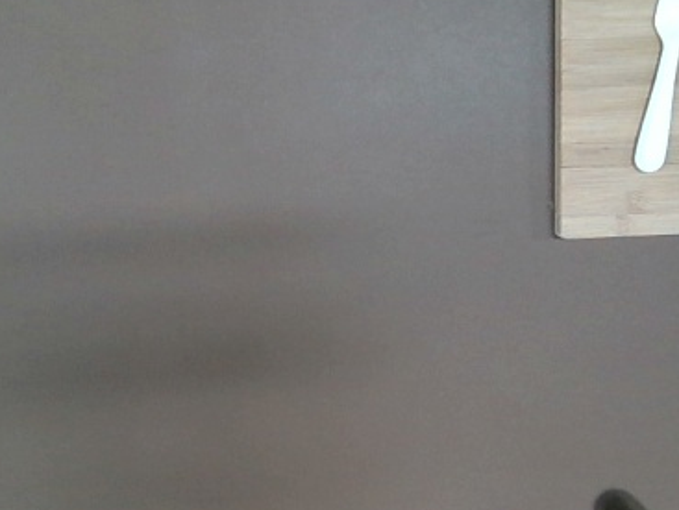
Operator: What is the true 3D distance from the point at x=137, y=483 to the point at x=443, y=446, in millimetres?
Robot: ~259 millimetres.
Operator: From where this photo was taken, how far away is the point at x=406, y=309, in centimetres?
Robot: ~57.3 centimetres.
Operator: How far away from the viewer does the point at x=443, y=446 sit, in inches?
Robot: ~23.3 inches.
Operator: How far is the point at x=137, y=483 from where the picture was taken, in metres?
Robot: ~0.599 metres.
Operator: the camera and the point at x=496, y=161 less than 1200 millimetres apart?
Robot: Yes.
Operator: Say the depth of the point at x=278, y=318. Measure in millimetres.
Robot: ~575 millimetres.
